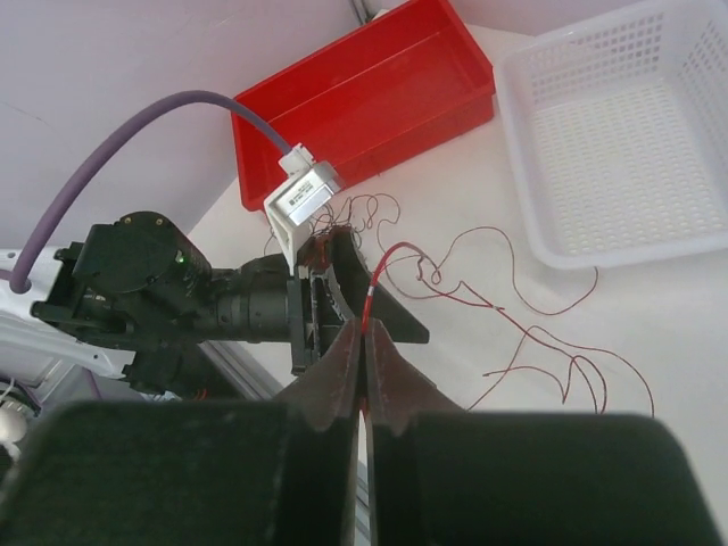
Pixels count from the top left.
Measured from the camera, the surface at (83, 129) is 27.7 inches away.
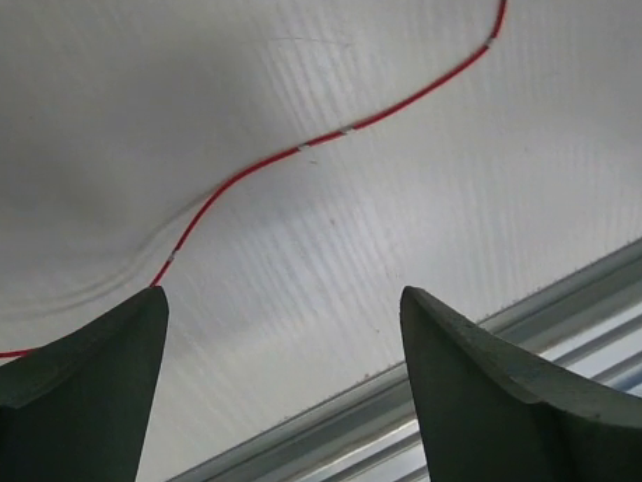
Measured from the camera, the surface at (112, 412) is 4.1 inches away.
